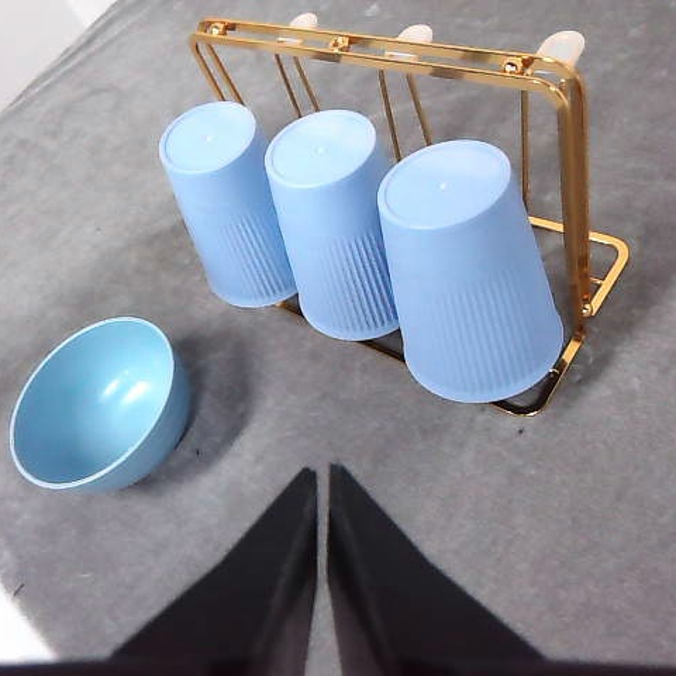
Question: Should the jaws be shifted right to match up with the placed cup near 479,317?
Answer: Yes.

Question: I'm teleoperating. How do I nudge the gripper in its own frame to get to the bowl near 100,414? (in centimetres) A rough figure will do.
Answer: 16 cm to the left / 14 cm down / 30 cm forward.

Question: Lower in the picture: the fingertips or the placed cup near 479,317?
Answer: The fingertips.

